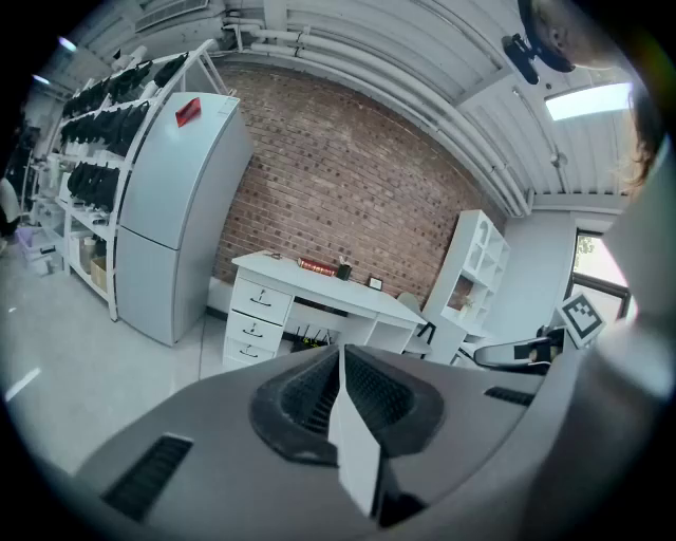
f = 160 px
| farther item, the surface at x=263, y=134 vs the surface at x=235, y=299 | The surface at x=263, y=134 |
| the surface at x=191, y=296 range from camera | 87.2 cm |
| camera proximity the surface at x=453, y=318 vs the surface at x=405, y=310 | The surface at x=405, y=310 |
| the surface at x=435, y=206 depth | 146.9 cm |
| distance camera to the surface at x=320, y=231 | 130.1 cm |
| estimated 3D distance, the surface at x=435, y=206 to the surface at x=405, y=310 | 116.3 cm |
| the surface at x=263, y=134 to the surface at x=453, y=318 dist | 270.6 cm |
